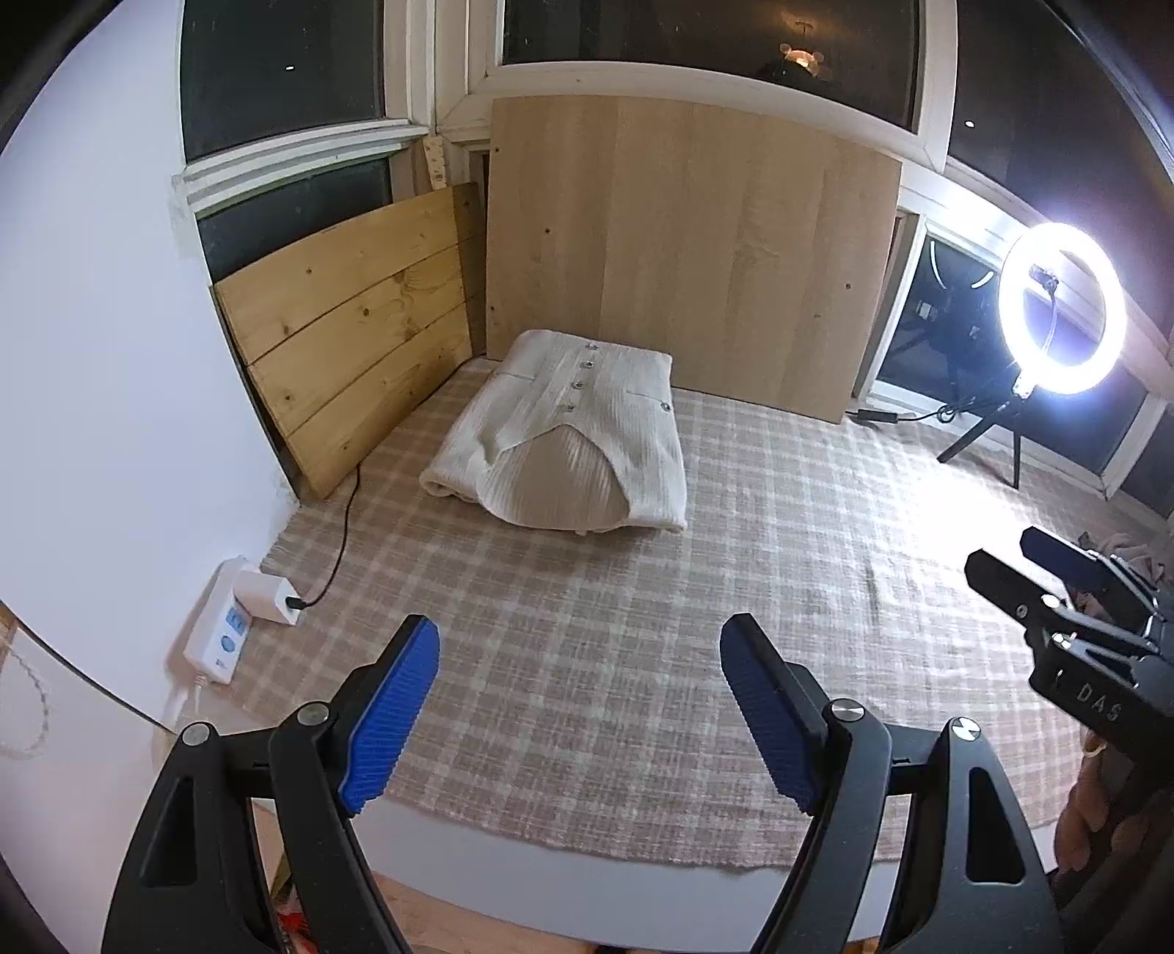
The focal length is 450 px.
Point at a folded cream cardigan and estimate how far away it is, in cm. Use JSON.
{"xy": [572, 433], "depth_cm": 45.9}
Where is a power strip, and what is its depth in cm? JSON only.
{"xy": [216, 624], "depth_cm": 28.5}
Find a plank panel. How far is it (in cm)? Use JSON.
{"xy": [352, 331], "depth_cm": 44.3}
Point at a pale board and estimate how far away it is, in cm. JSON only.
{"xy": [690, 250], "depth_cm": 52.9}
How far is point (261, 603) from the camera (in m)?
0.320
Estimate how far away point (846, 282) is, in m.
0.485
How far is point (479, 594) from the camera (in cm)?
38.5
